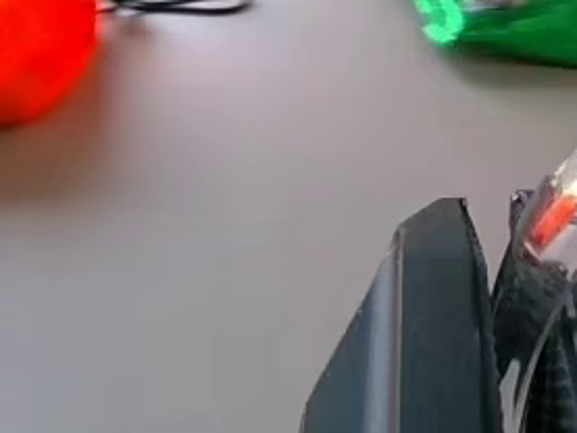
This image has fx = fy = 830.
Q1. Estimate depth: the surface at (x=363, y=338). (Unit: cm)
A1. 7.0cm

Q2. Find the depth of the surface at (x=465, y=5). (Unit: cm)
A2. 36.0cm

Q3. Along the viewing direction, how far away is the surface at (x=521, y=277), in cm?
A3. 7.4cm

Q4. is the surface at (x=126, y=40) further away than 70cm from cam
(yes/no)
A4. No

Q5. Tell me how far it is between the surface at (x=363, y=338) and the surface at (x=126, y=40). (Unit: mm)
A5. 305mm

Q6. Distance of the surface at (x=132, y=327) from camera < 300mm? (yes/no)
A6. Yes

